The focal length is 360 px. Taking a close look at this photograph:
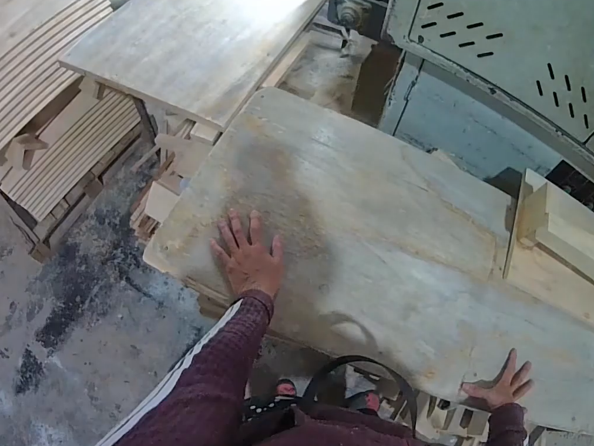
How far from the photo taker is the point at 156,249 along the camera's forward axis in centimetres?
61.9

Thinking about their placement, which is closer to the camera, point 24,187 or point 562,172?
point 562,172

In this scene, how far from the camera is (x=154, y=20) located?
845 millimetres

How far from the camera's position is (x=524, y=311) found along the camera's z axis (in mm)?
625

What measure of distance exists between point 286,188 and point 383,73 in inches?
33.57

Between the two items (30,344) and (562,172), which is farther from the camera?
(30,344)

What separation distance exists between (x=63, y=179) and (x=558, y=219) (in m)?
1.638

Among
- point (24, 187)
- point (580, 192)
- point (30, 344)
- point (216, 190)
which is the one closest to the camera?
point (216, 190)

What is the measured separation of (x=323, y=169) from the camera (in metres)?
0.721

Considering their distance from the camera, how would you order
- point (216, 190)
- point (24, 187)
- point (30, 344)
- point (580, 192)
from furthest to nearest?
point (30, 344)
point (24, 187)
point (580, 192)
point (216, 190)

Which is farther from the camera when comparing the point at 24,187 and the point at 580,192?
the point at 24,187

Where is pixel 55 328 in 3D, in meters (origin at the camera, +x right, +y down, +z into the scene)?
(-1.027, 0.485, 1.262)

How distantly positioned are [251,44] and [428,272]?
68.4 cm

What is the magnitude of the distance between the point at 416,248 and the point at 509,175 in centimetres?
40.1

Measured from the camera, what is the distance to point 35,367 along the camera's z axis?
46.27 inches

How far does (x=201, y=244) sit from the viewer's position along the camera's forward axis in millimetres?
632

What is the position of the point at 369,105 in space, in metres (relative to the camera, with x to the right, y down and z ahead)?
(0.311, -0.487, 1.444)

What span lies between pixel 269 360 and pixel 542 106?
1219 mm

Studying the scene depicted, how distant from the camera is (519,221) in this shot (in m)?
0.687

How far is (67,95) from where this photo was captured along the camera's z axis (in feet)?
3.762

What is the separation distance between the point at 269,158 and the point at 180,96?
0.816ft

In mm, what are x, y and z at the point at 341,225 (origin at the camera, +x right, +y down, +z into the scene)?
(82, 6, 675)

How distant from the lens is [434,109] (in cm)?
84.3
